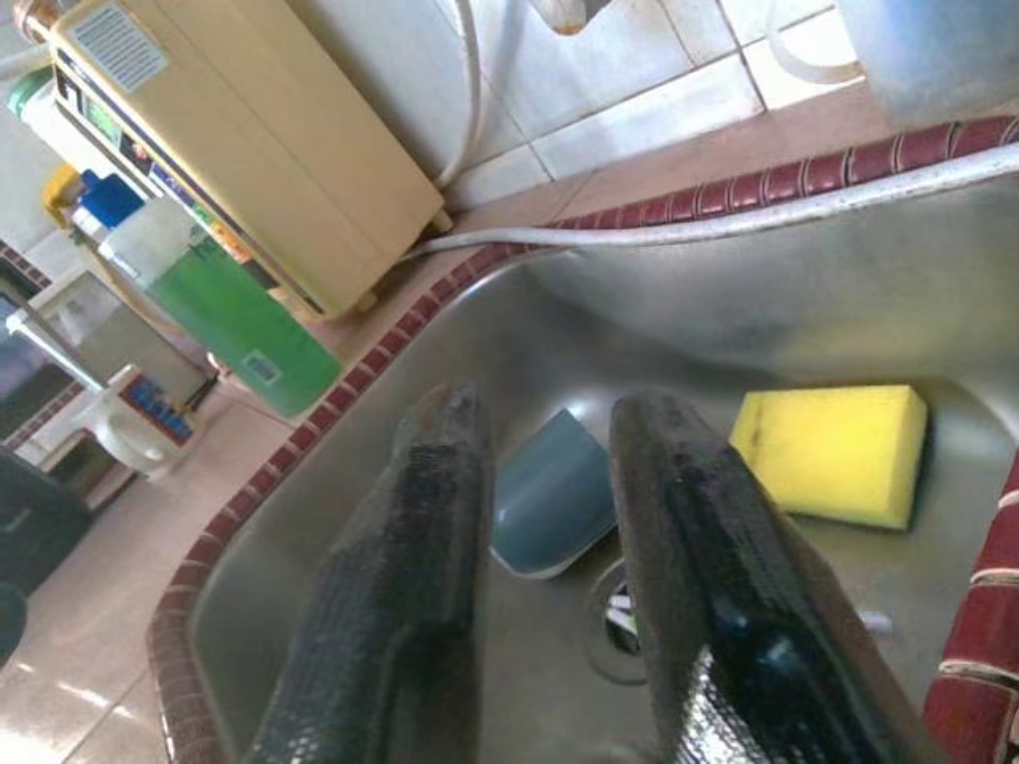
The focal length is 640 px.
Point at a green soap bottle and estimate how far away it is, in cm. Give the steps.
Position in the image: (175, 261)
Edge pixels: (128, 218), (319, 393)
Span in the image = √((319 − 128)² + (393 − 218)²) = 259 px
Physical span ≈ 17.0 cm
Distance from the camera = focal length × physical span / span in the image = 640 × 17.0 / 259 = 42.0 cm
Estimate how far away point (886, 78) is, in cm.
23.9
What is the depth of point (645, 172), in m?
0.390
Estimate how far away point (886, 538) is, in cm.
29.7
